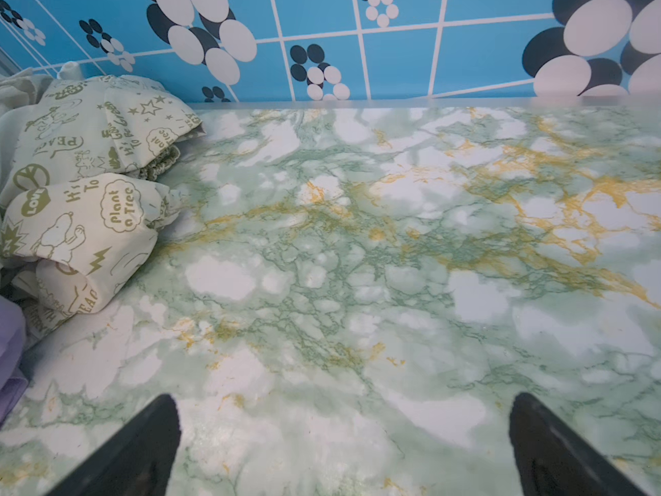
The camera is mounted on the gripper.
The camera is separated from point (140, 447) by 3.2in.
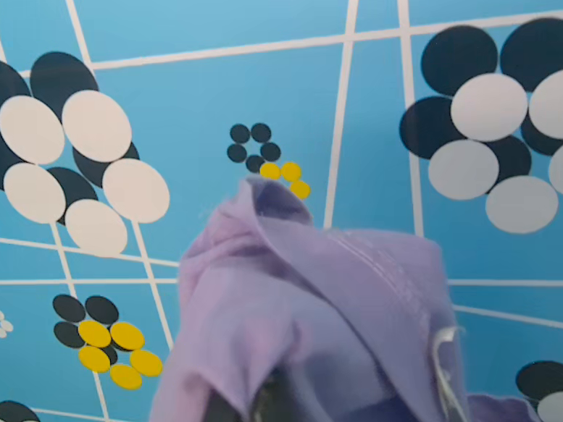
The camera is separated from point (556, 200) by 12.8in.
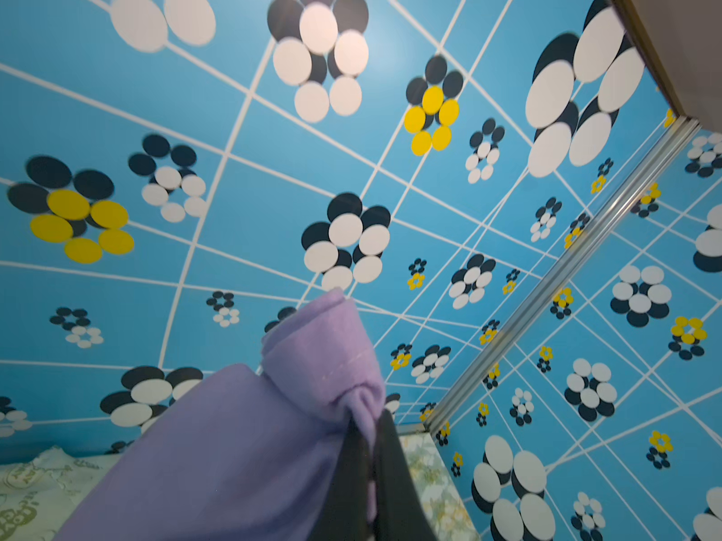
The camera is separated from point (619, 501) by 23.6in.
